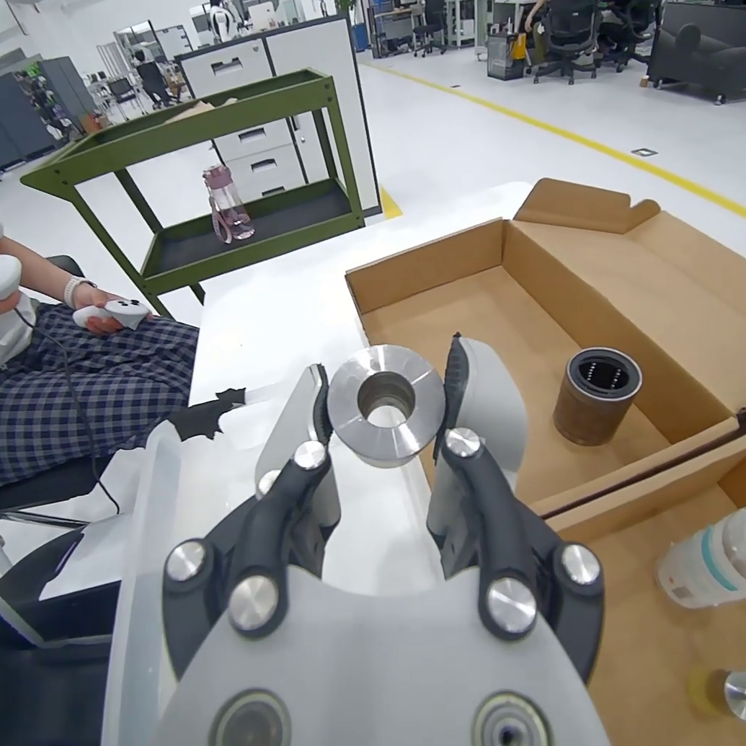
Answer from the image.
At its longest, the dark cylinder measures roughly 83 millimetres.
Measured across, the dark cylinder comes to 51 millimetres.
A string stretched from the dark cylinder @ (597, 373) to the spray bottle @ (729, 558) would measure 146 millimetres.
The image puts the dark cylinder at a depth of 268 millimetres.
